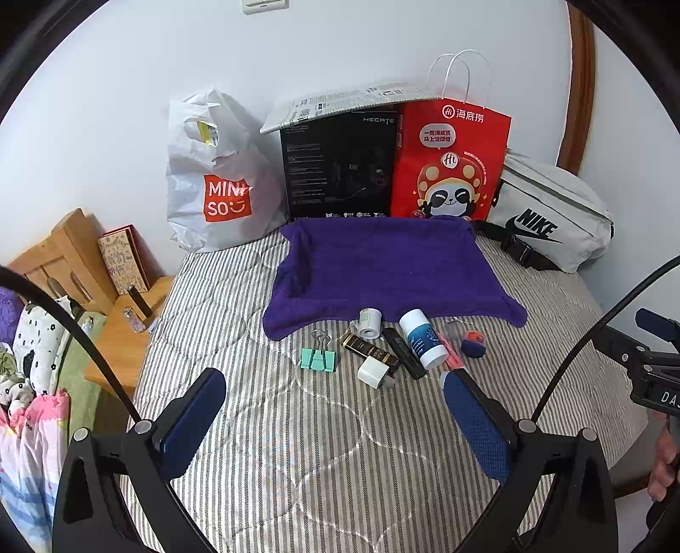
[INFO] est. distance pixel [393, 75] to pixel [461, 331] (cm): 49.8
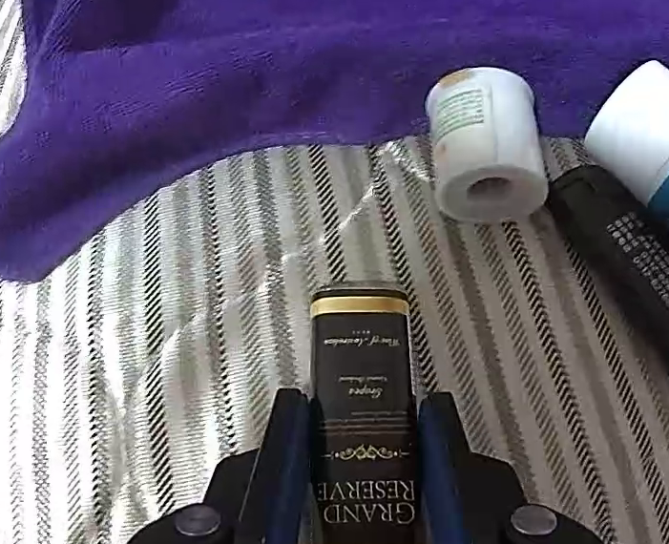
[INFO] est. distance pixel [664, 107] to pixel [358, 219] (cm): 8.8
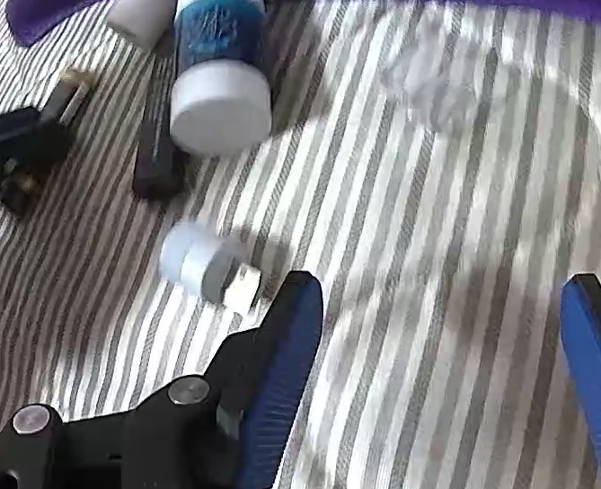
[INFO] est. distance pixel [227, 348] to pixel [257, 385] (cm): 1.2
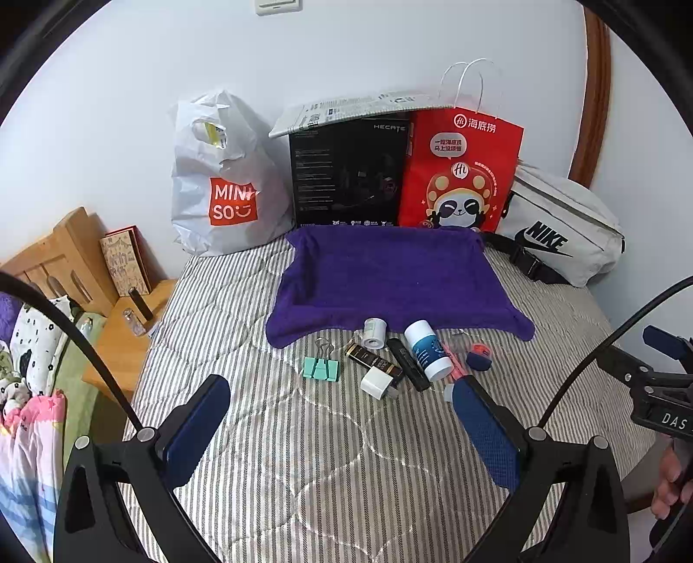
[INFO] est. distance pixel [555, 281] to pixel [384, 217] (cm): 40.6
